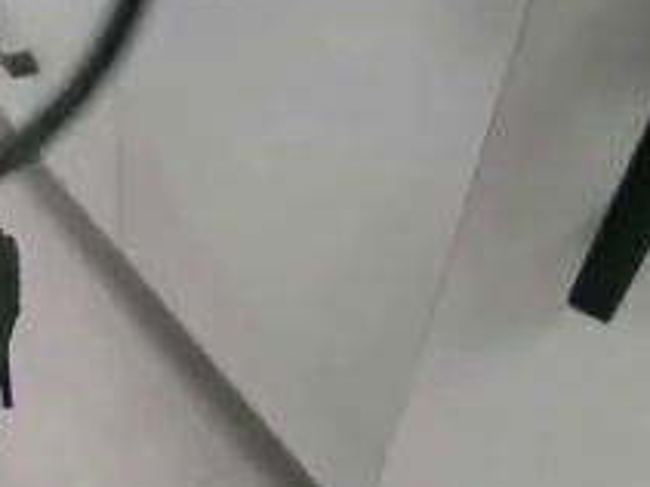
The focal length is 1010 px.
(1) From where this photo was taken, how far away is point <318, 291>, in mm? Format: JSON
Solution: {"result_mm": 601}
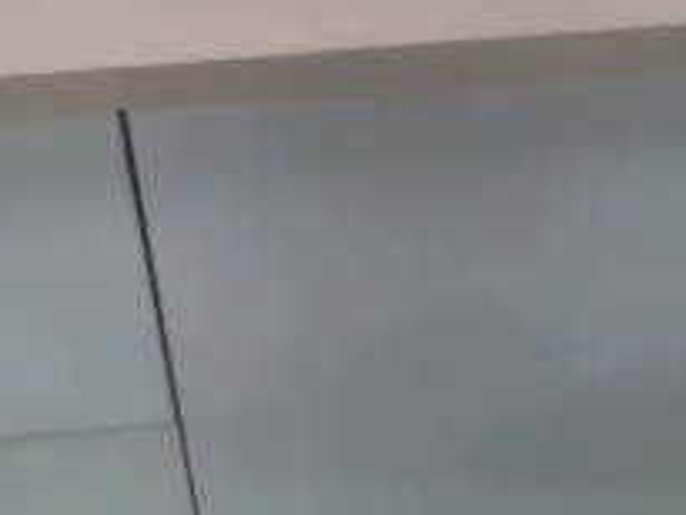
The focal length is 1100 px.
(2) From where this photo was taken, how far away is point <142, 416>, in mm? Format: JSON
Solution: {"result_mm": 471}
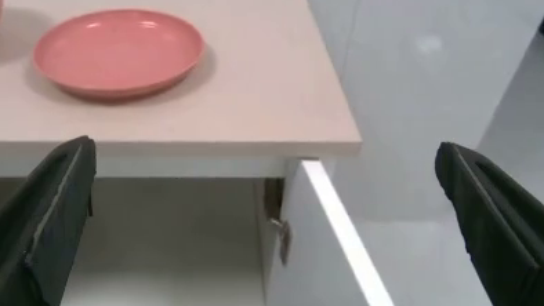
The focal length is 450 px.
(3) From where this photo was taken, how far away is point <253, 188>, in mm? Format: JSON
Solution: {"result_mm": 844}
